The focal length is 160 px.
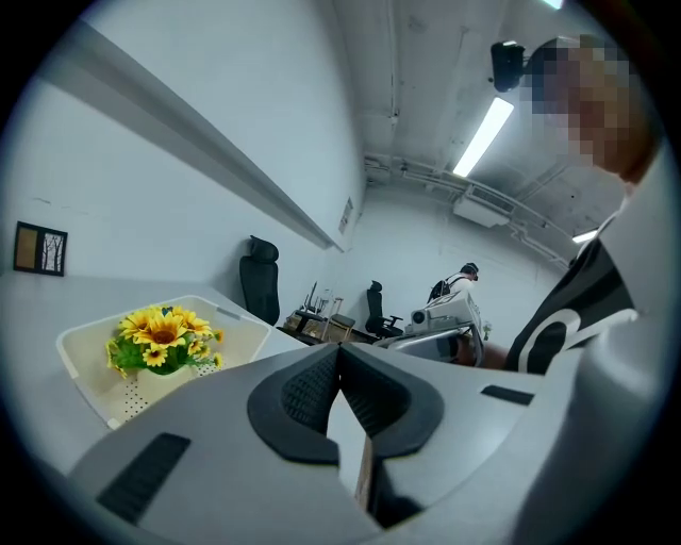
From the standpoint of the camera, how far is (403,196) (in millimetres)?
3012

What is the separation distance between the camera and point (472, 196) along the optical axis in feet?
6.665

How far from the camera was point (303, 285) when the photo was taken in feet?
7.094

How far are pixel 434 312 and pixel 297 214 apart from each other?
4.811 ft

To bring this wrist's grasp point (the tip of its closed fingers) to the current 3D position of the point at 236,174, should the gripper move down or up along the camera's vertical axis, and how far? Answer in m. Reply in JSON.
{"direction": "up", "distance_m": 0.583}

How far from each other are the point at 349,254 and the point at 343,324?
4.768ft

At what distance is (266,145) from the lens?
2.318 feet

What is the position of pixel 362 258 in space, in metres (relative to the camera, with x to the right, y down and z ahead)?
(0.475, -0.191, 3.114)

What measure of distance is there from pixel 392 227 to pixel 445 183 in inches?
50.38

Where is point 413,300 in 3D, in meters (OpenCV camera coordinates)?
(1.426, 0.625, 2.840)

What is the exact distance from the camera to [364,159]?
2.408m

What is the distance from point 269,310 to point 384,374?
1.237 m

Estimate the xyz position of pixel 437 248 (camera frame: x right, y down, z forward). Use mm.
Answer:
(1937, -375, 2811)

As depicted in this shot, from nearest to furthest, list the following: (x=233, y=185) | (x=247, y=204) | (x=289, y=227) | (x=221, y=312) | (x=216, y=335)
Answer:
(x=216, y=335) < (x=221, y=312) < (x=233, y=185) < (x=247, y=204) < (x=289, y=227)

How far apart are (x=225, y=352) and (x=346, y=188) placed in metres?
2.229

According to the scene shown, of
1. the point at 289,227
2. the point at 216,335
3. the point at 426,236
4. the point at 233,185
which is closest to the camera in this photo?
the point at 216,335

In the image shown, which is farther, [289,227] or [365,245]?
[365,245]

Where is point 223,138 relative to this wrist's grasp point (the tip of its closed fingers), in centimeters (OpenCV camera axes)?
(-50.8, -62.0, 38.8)

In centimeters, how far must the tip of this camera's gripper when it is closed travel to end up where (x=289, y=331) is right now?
129.2

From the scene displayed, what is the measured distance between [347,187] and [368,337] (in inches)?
101.03

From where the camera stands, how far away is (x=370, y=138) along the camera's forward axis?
1981 mm

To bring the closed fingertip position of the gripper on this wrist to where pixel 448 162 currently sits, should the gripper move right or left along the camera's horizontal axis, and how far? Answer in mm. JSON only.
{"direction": "right", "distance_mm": 1694}

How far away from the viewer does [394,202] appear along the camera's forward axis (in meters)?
3.049

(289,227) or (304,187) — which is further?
(289,227)

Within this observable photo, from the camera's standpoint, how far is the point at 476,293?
8.442ft

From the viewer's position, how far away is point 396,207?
303.5 centimetres

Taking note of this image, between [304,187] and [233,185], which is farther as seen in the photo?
[304,187]
